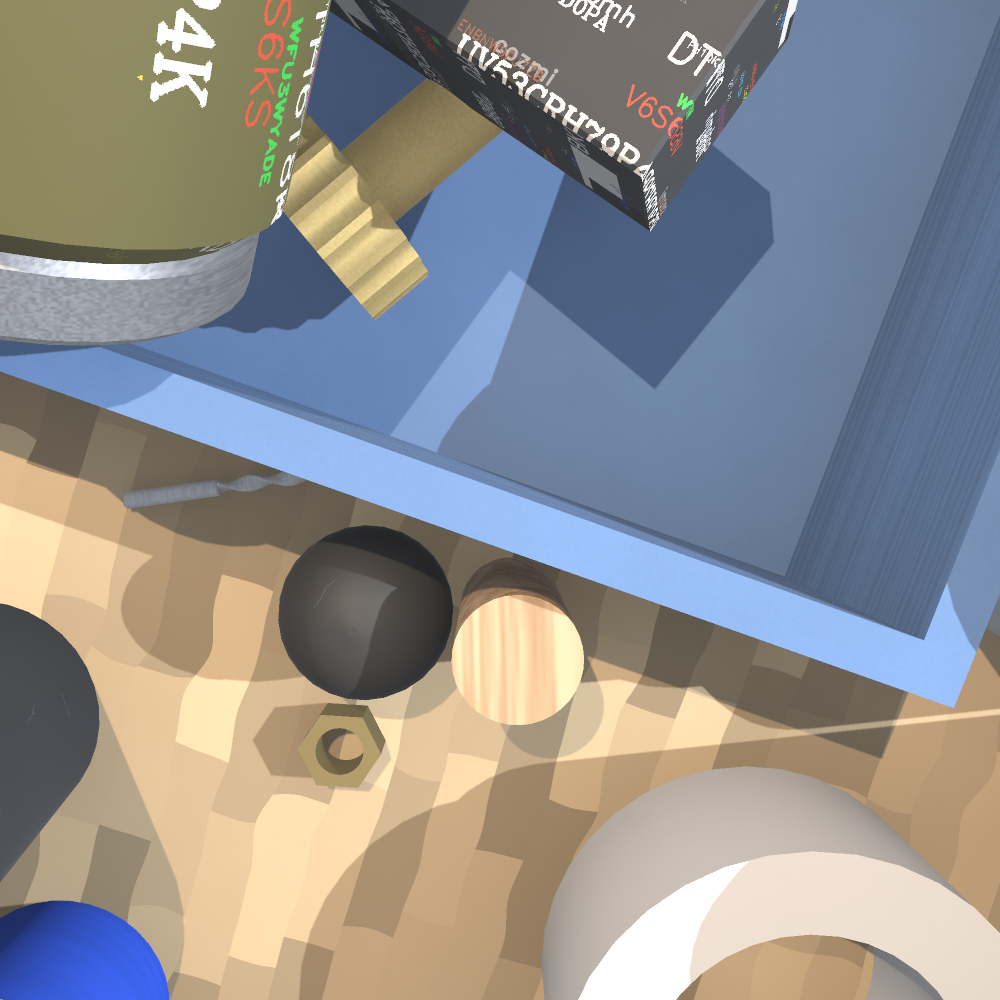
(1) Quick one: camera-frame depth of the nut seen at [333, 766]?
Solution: 224 mm
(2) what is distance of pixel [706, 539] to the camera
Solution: 223 mm
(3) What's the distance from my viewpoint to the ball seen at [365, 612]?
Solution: 184 mm
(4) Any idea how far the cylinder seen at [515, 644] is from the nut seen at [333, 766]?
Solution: 83 mm
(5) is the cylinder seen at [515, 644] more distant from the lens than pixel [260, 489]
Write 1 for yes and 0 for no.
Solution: 0
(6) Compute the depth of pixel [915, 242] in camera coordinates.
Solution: 217 mm
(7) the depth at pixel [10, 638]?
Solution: 202 mm
